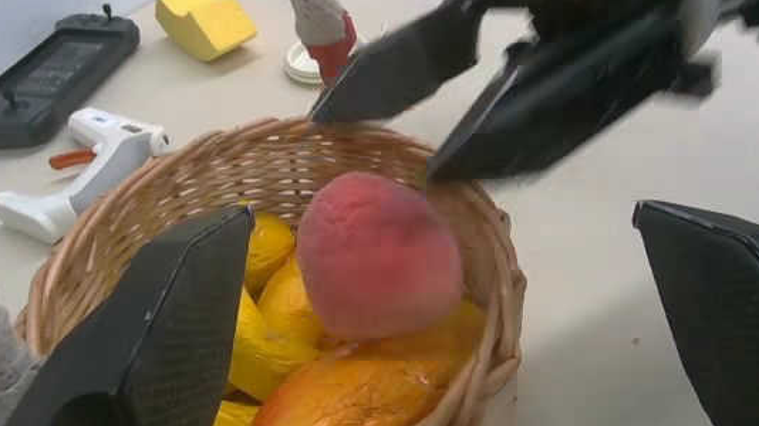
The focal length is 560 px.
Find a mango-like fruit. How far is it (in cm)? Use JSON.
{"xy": [347, 408], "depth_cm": 18.0}
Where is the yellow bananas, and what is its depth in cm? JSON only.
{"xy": [256, 328], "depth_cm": 25.8}
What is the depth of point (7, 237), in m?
0.423
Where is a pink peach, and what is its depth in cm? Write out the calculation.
Position in the image: (378, 256)
Opposite edges: (301, 270), (455, 235)
Apparent size = √((455 - 301)² + (270 - 235)²) = 158 px
Real size ≈ 5.8 cm
Depth = focal length × real size / apparent size = 560 × 5.8 / 158 = 20.6 cm
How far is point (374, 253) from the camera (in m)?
0.191
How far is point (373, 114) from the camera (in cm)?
20.0
